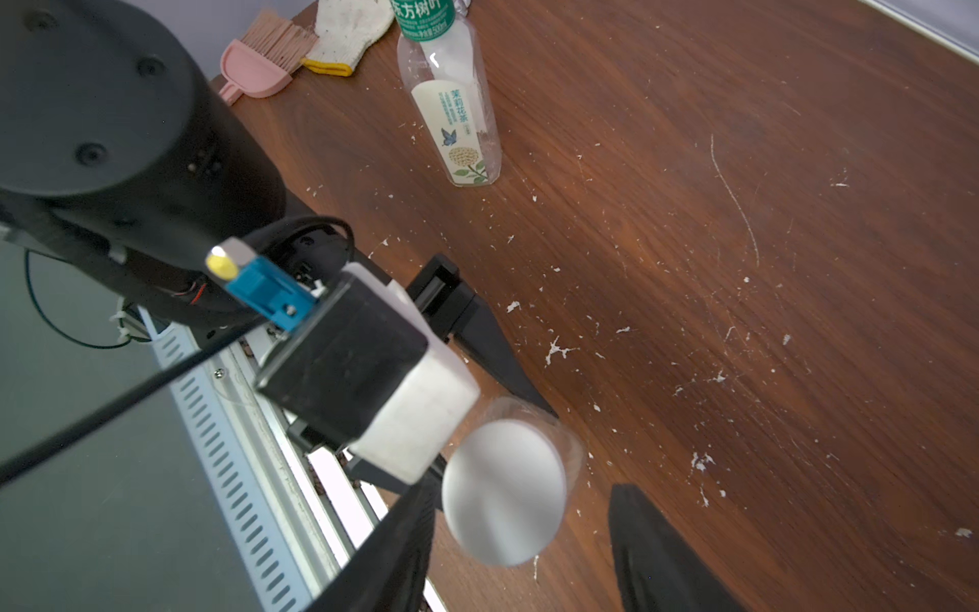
TCP correction for the labelled bottle at (x=440, y=58):
Left: 52 mm; up: 129 mm
sideways move to the small round white plastic cap at (x=521, y=500):
Right: 4 mm
the labelled bottle at (x=440, y=58) distance to camera:
253 mm
